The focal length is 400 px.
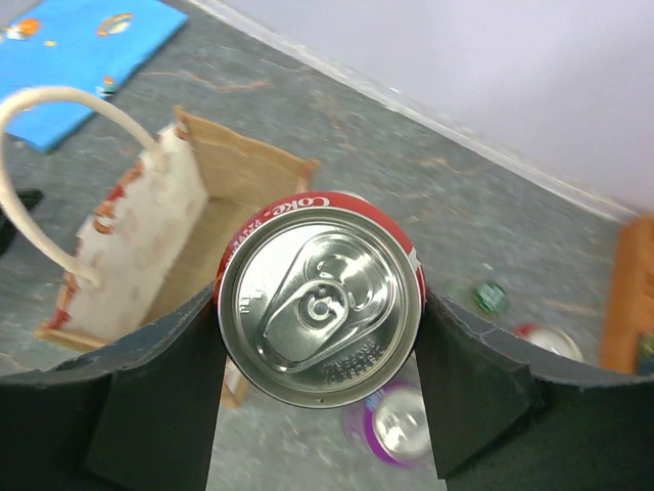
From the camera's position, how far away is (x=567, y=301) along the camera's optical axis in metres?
0.500

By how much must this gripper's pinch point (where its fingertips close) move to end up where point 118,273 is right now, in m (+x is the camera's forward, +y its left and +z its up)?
(0.188, 0.176, -0.006)

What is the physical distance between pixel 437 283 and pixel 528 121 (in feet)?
0.802

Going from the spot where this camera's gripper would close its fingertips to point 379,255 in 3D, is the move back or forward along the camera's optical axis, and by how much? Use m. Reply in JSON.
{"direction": "back", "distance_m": 0.037}

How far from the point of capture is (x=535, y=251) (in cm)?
52.2

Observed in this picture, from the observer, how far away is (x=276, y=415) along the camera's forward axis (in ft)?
1.323

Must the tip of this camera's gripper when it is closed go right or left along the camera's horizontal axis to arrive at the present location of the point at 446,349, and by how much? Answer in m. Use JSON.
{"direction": "right", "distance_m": 0.033}

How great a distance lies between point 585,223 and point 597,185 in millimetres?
53

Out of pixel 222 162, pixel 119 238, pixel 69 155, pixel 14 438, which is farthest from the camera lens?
pixel 69 155

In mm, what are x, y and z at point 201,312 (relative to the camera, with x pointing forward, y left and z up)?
(109, 34, -18)

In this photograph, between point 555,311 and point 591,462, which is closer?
point 591,462

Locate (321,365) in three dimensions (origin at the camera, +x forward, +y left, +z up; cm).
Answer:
(11.1, 0.2, -3.3)

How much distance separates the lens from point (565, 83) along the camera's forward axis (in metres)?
0.455

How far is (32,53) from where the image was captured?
20.63 inches

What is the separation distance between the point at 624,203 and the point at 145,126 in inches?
25.71

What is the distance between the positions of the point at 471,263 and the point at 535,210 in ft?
0.446

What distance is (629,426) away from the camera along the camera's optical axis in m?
0.047

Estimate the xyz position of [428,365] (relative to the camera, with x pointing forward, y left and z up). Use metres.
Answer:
(0.121, -0.031, -0.036)

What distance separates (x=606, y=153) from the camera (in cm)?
49.9

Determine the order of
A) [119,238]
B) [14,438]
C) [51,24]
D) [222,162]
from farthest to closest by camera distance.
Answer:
1. [51,24]
2. [222,162]
3. [119,238]
4. [14,438]

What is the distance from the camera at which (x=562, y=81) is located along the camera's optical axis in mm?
455

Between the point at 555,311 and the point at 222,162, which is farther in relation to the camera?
the point at 555,311

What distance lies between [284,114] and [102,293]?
344 millimetres

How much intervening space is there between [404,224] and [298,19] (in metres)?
0.324

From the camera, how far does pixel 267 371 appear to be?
0.361ft

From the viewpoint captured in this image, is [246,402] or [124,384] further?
[246,402]

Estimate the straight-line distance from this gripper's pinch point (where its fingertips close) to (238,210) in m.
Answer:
0.353
